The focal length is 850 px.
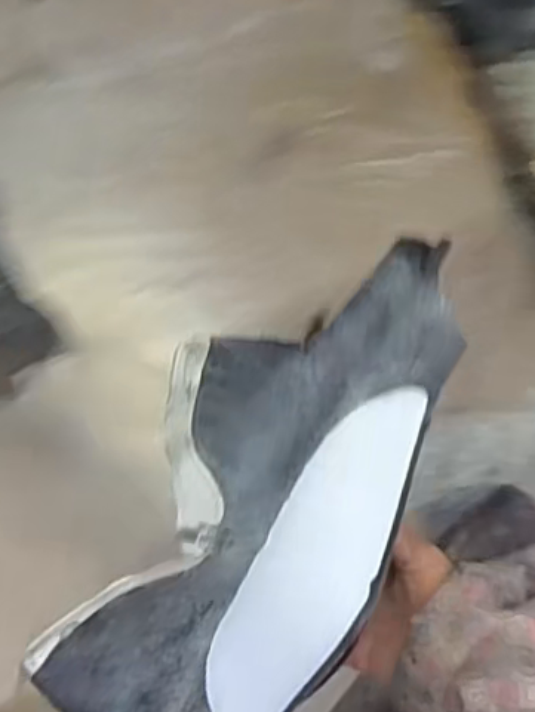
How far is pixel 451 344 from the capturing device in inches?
17.40

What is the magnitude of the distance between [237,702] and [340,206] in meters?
0.436

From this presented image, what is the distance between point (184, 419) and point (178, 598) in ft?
0.389

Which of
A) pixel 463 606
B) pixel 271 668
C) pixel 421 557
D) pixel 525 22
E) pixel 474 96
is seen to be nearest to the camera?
pixel 271 668

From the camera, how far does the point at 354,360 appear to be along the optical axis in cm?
47.1

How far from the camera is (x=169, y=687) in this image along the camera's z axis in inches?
16.18

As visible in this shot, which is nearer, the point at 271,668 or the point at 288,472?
the point at 271,668

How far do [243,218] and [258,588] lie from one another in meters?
0.372

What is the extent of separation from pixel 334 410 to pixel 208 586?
117 millimetres

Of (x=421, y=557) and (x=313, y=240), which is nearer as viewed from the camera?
(x=421, y=557)

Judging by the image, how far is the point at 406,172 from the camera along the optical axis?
2.283ft

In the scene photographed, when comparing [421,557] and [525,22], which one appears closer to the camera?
[421,557]

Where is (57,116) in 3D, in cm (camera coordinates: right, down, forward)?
(-16.5, -18.8, 70.8)

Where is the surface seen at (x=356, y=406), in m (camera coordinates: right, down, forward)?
(0.048, 0.027, 0.456)

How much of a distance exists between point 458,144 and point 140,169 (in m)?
0.259

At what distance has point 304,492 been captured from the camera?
454mm

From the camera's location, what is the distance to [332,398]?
469mm

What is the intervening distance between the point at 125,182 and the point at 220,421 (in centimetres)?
28.7

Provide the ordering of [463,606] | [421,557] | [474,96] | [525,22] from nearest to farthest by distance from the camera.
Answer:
[463,606] → [421,557] → [525,22] → [474,96]

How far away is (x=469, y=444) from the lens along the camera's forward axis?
0.666 metres

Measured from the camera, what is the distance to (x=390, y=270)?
48.2 cm

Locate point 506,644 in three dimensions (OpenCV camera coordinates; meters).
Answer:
(0.124, 0.151, 0.427)

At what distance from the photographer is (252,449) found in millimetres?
491
